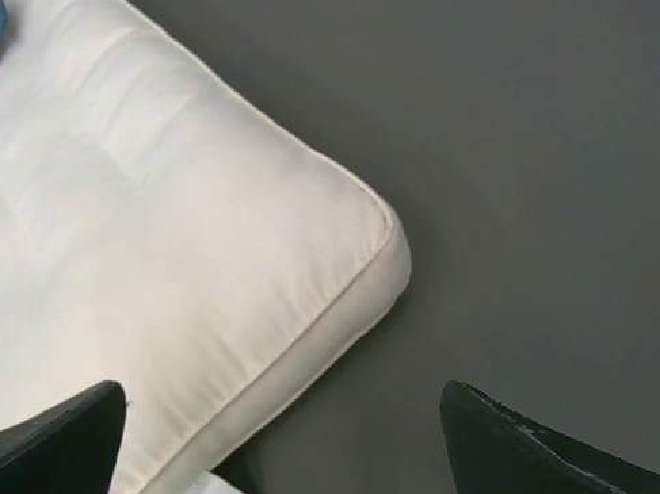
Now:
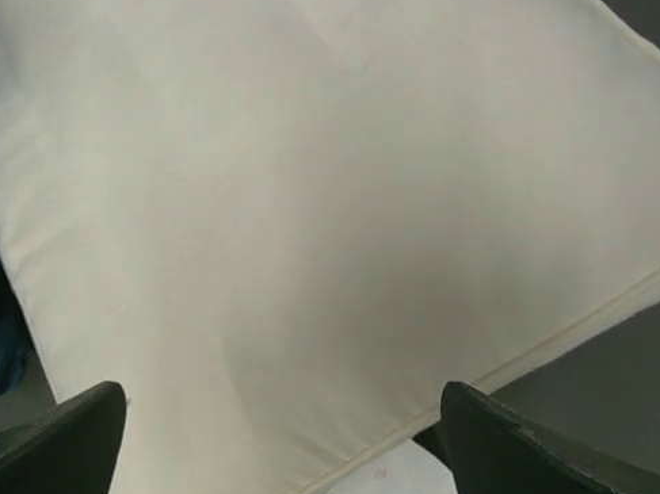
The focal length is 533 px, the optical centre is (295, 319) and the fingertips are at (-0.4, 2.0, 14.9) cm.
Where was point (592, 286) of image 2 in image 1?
[300, 309]
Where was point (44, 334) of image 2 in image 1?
out of view
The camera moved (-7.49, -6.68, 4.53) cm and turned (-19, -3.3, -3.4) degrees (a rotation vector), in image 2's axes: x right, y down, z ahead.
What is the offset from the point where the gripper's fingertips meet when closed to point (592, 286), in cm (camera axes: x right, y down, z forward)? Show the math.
In image 1: (300, 309)
Lens distortion: small
With the camera's turn undone = (300, 309) rotated by (19, 3.3, 3.4) degrees = (338, 125)
Disparity in x = 338 - 592 = -254 px
Pixels from centre = 338 - 295 = 43 px
Depth = (focal length × move right - pixels from centre × move ahead) / disparity = (533 × (-7.49) - 43 × 4.53) / (-254) = (-3992.17 - 194.79) / (-254) = -4186.96 / (-254) = 16.5 cm
Right of the camera = (x - centre x) × depth / focal length = (592 - 295) × 16.5 / 533 = 9.2 cm
Down from the camera = (y - centre y) × depth / focal length = (286 - 319) × 16.5 / 533 = -1.0 cm
From the fingertips = (right, down, depth) - fingertips = (9.2, -1.0, 16.5) - (-0.4, 2.0, 14.9) = (9.6, -3.0, 1.6) cm
Between the fingers? no
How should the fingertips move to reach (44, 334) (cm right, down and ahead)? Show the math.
In image 1: out of view, so can't triangulate
Depth by eye ≈ 26.2 cm
Right of the camera ≈ -12.5 cm
Down from the camera ≈ 0.7 cm
From the fingertips = (right, down, depth) - fingertips = (-12.5, 0.7, 26.2) - (-0.4, 2.0, 14.9) = (-12.1, -1.3, 11.3) cm
Between the fingers? no
